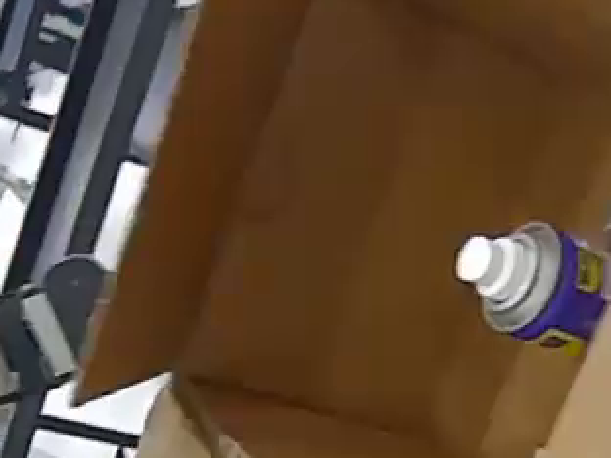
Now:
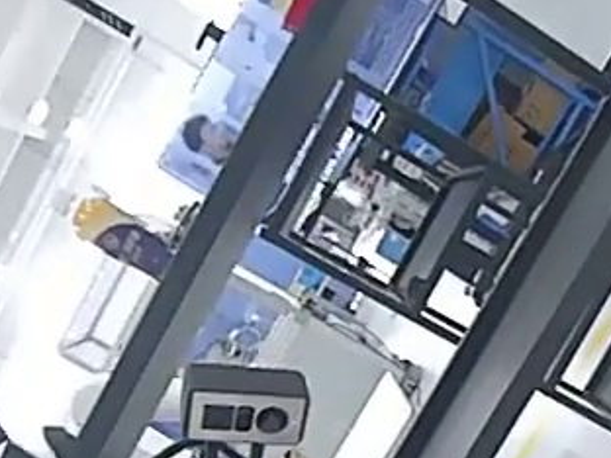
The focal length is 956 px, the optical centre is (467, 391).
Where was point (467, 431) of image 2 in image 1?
[68, 218]
